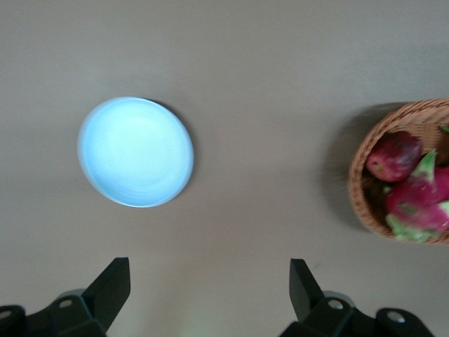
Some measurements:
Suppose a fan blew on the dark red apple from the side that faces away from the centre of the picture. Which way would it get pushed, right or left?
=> left
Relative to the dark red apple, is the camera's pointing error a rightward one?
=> no
